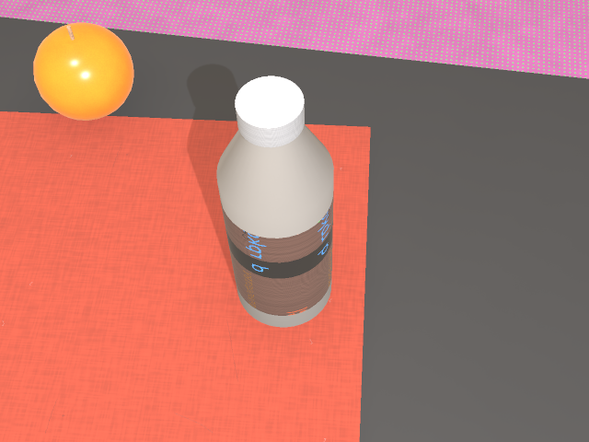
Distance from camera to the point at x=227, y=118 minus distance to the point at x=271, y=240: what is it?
Just about 6.7 inches.
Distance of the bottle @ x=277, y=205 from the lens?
About 14.5 inches from the camera.
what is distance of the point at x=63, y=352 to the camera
It's roughly 18.2 inches from the lens.
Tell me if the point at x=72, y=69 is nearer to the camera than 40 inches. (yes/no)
yes
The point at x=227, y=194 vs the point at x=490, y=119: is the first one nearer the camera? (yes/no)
yes
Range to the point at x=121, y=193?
20.6 inches.
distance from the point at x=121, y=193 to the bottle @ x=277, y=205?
Approximately 7.4 inches.
